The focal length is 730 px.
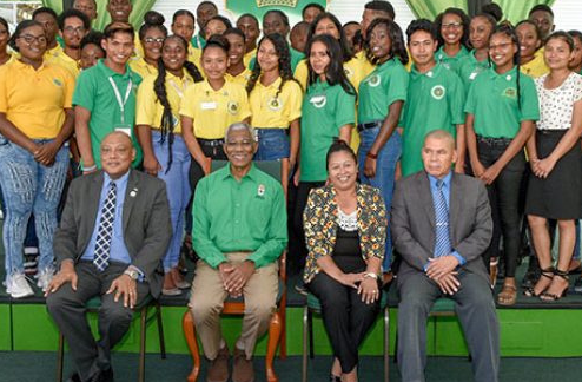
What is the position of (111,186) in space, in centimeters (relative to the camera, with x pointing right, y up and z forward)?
(-83, 2, 342)

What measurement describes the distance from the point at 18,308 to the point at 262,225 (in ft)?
4.45

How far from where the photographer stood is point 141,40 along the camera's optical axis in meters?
4.03

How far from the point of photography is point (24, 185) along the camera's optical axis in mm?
3758

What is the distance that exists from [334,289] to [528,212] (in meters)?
1.17

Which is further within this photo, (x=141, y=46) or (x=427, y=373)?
(x=141, y=46)

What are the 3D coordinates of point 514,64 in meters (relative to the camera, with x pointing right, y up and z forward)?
(1.13, 0.64, 3.58)

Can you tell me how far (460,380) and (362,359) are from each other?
52 centimetres

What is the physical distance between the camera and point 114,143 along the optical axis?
3342mm

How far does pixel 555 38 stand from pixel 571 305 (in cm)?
134

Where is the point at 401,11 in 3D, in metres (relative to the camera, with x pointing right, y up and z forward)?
(1.02, 1.67, 6.60)

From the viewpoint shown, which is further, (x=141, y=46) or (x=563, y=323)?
(x=141, y=46)

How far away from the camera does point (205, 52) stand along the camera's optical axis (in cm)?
369

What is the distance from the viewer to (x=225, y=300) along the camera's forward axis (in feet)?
10.9

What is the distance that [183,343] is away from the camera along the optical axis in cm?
376

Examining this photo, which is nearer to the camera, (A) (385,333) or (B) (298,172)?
(A) (385,333)

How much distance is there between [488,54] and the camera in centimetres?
384

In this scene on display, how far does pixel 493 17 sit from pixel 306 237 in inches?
67.5

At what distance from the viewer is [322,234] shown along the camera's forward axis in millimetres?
3305

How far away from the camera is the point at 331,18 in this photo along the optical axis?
4046mm

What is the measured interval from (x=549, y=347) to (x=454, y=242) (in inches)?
35.0
